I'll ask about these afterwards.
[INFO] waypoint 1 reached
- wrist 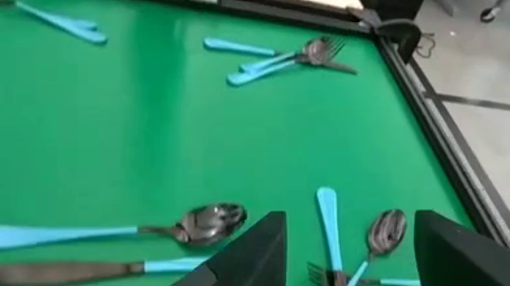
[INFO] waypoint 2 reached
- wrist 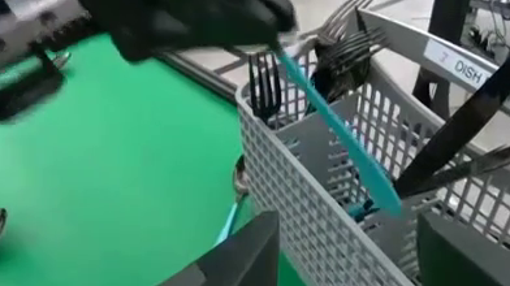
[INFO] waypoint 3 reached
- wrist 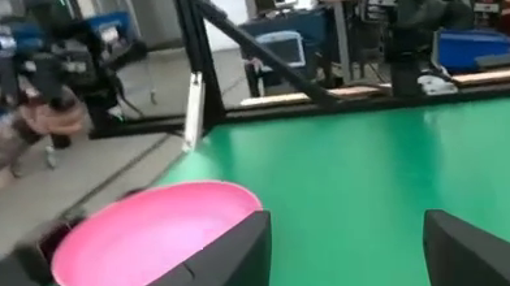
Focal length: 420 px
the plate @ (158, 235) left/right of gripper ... left
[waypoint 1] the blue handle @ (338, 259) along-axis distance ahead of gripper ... 240 mm
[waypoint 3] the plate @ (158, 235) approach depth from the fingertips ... 286 mm
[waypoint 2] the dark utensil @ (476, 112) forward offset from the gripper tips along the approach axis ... 125 mm
